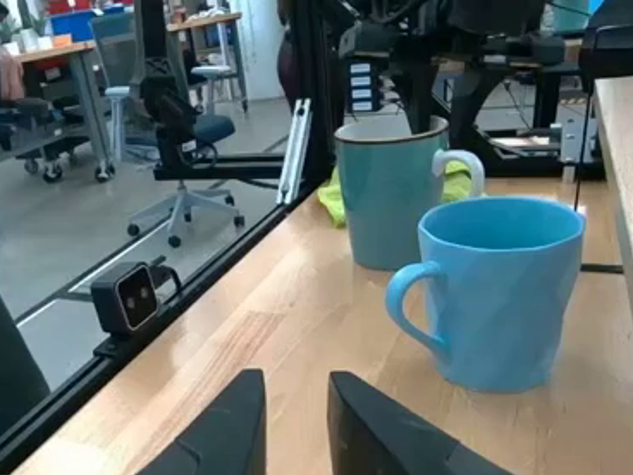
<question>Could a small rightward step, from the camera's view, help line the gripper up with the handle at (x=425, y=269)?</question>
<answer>yes</answer>
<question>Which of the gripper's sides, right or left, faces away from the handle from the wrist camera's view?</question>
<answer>left</answer>
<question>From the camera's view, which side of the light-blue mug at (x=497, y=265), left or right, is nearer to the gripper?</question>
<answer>left</answer>
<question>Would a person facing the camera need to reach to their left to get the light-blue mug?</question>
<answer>yes</answer>
